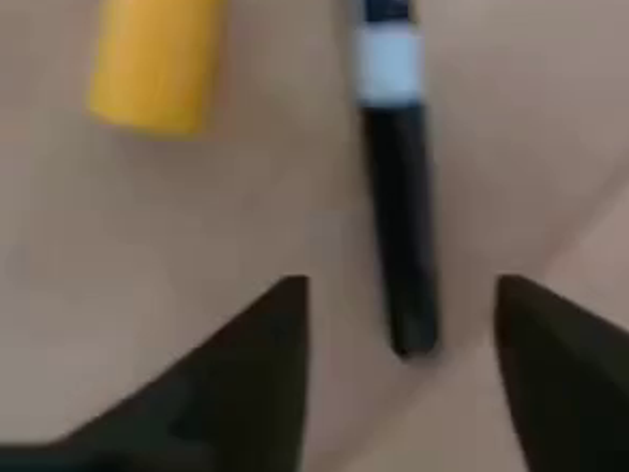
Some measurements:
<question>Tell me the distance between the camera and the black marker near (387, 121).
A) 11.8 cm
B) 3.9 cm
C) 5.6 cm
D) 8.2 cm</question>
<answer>A)</answer>
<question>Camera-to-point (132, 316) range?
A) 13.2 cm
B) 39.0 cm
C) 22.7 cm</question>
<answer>A)</answer>
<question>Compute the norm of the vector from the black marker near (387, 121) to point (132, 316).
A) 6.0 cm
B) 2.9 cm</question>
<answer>A)</answer>
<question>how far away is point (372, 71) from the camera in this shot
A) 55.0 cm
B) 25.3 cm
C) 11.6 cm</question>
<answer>C)</answer>
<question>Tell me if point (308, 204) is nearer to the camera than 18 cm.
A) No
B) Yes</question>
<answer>B)</answer>
